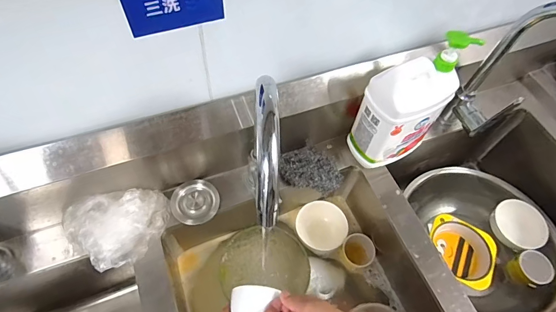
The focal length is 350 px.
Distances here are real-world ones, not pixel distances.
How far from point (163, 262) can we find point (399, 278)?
47.3 centimetres

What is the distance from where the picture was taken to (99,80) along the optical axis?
0.698 metres

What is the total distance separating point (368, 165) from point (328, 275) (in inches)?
10.10

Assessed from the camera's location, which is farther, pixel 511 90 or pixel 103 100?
pixel 511 90

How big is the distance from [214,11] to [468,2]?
52.8cm

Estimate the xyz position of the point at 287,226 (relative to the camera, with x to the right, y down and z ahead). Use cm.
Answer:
(2.2, 15.8, 79.2)

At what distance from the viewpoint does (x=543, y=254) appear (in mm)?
764

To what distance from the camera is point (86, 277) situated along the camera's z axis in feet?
2.277

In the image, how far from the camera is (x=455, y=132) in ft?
2.504

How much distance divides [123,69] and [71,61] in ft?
0.300

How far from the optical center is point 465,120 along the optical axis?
28.38 inches

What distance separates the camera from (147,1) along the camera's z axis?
39.9cm

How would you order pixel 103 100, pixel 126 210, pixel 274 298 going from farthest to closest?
pixel 103 100
pixel 126 210
pixel 274 298

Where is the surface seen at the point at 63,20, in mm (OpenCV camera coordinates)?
(-391, -248, 646)

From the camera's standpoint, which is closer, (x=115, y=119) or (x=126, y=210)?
(x=126, y=210)

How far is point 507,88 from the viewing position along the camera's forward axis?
83.3cm

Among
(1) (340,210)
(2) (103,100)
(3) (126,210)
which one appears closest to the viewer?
(3) (126,210)

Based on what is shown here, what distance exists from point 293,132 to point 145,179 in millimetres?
282

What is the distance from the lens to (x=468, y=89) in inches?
27.65

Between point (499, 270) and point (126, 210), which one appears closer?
point (126, 210)

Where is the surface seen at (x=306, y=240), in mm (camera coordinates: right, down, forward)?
(64, 188, 792)

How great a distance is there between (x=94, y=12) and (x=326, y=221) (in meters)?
0.630

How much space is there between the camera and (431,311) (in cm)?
68.9
